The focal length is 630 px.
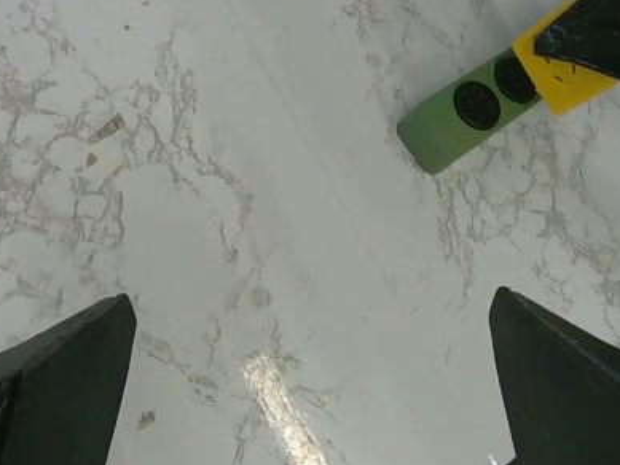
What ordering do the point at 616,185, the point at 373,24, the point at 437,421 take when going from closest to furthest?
1. the point at 437,421
2. the point at 373,24
3. the point at 616,185

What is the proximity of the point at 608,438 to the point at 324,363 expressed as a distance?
29.2 cm

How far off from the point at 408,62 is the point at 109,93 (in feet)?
0.70

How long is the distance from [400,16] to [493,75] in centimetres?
8.4

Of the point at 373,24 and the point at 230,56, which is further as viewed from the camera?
the point at 373,24

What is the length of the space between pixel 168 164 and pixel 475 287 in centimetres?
21.8

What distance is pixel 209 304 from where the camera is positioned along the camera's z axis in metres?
0.36

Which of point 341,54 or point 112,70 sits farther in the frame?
point 341,54

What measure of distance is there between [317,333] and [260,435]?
0.07m

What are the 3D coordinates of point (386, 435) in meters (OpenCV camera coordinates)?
(0.046, 0.122, 0.375)

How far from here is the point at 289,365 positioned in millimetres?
367

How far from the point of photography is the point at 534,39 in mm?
396

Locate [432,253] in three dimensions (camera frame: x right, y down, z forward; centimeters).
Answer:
(8.2, 1.4, 42.0)

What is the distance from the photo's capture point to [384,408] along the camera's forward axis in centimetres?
38.0

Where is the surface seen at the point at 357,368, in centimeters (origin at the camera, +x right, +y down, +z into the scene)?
(2.9, 8.3, 38.0)

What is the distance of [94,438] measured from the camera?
124mm

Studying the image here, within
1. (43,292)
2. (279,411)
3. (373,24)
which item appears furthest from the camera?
(373,24)

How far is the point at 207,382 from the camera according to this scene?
349mm

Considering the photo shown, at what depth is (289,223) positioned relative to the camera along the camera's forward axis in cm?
39.2

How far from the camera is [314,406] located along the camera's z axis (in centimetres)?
36.5

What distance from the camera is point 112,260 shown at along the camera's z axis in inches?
13.78

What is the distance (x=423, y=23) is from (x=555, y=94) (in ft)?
0.40

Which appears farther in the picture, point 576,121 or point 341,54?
point 576,121
